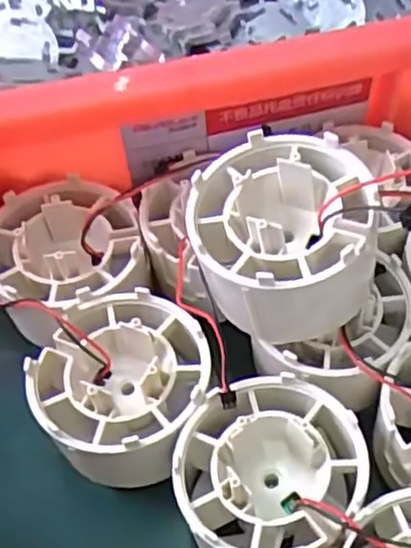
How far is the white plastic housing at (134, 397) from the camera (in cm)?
21.5
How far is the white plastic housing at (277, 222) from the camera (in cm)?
19.8
